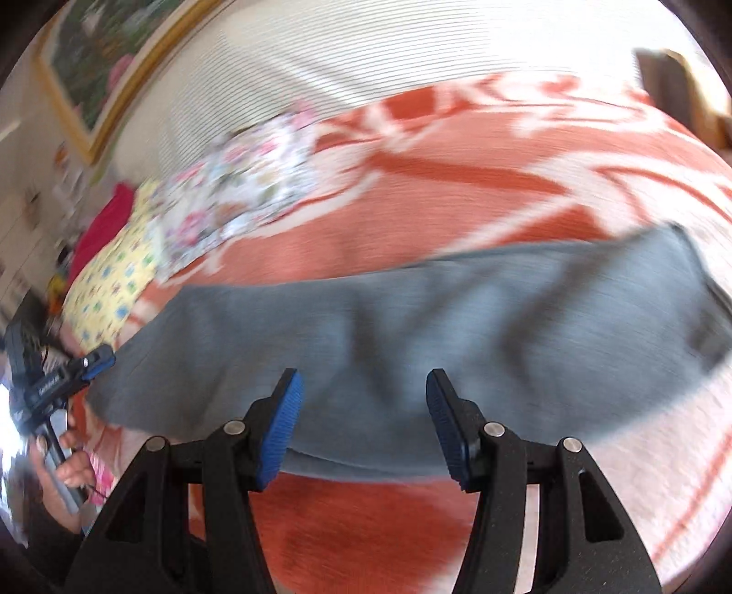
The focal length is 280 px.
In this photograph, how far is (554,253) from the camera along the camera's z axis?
6.41 inches

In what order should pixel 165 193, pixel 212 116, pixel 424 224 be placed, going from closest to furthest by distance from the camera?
pixel 424 224 < pixel 212 116 < pixel 165 193

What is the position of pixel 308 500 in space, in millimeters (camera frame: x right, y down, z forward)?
(-38, 138, 156)

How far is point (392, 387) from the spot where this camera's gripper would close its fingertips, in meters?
0.041

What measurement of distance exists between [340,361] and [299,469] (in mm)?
81

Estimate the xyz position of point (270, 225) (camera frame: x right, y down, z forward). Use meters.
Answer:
(-0.152, -0.124, 0.434)

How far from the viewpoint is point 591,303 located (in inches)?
5.09

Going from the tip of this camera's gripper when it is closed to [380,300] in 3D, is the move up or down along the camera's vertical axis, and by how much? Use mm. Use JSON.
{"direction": "up", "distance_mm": 37}

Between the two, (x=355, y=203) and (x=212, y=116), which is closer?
(x=355, y=203)

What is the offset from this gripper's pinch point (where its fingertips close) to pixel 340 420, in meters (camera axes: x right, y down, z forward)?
(-0.015, 0.039, 0.037)

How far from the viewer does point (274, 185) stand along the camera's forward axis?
0.454 meters

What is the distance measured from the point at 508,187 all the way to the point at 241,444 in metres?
0.306

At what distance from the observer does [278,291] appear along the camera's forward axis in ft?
0.900

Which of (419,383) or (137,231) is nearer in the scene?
(419,383)

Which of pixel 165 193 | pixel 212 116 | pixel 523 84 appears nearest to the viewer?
pixel 523 84

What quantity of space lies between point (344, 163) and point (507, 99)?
35.2 centimetres

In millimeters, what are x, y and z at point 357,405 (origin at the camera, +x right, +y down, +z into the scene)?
(-3, 66, 169)

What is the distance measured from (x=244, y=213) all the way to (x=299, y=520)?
487 millimetres

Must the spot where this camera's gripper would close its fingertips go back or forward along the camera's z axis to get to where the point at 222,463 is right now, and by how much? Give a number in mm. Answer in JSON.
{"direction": "back", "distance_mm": 71}

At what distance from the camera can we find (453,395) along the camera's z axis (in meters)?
0.092

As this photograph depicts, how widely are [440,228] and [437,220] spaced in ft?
0.049

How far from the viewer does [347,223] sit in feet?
1.129

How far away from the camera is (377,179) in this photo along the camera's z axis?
37.7 cm

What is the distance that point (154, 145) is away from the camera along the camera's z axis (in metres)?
0.520

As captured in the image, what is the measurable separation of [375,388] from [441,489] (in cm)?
7.6

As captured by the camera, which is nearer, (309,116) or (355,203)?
(355,203)

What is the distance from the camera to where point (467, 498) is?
12.1cm
